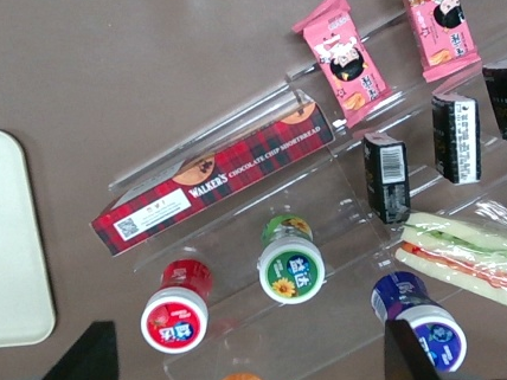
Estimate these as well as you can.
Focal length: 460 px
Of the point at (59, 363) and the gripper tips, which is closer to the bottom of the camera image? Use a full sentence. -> The point at (59, 363) is nearer the bottom of the camera image than the gripper tips.
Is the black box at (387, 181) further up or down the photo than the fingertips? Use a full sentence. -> The black box at (387, 181) is further up in the photo.
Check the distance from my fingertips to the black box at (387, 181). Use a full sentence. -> The gap from the gripper tips to the black box at (387, 181) is around 0.262 m.
